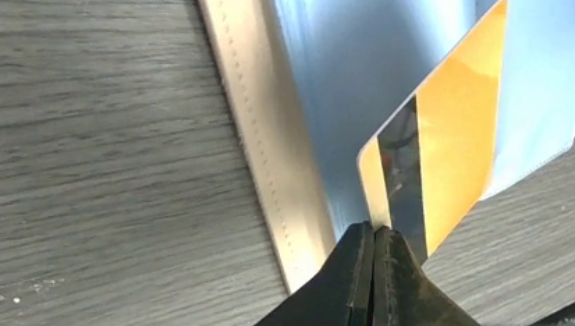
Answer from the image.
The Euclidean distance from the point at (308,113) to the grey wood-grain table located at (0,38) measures 7.0cm.
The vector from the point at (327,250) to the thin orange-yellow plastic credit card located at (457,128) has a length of 5.3cm.
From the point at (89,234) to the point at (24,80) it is 3.7cm.
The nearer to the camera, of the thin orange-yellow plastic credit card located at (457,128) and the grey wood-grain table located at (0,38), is the grey wood-grain table.
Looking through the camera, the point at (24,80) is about 12.5cm away.
